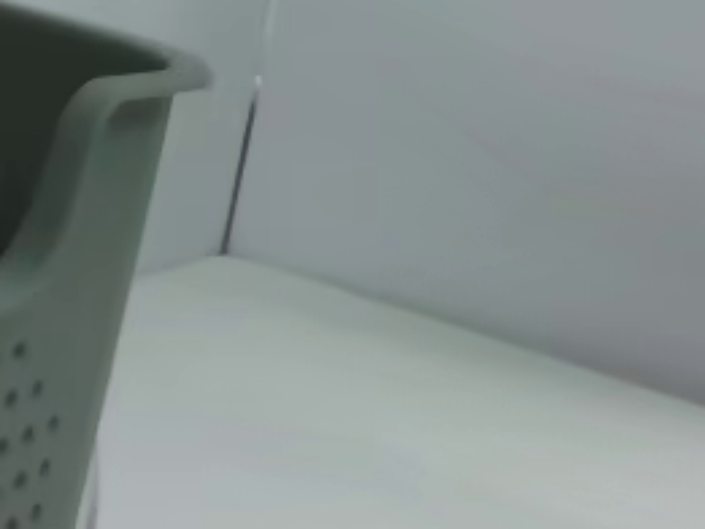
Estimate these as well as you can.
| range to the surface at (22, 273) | 29.6 cm |
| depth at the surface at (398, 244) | 93.4 cm |
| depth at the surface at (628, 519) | 67.7 cm |
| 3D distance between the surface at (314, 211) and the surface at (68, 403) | 61.0 cm |
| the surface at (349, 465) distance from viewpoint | 66.8 cm |
